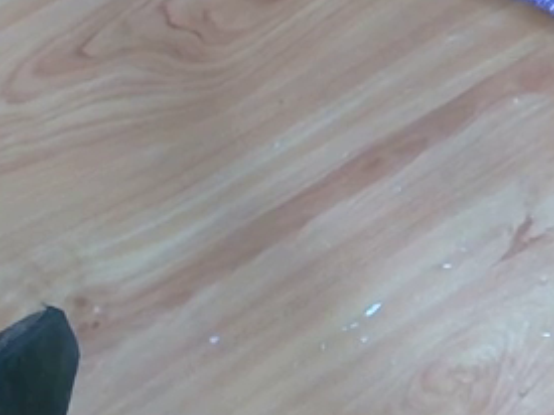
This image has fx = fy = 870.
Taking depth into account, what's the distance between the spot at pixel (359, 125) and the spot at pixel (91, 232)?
5.0 in.
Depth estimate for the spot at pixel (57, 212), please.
15.0 in.
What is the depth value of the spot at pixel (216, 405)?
14.7 in.
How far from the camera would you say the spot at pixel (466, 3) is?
15.7 in.
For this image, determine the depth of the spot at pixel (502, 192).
15.3 in.
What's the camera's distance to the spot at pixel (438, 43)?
15.6 in.
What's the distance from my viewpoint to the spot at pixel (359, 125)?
15.4 in.
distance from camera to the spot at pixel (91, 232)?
15.0 in.
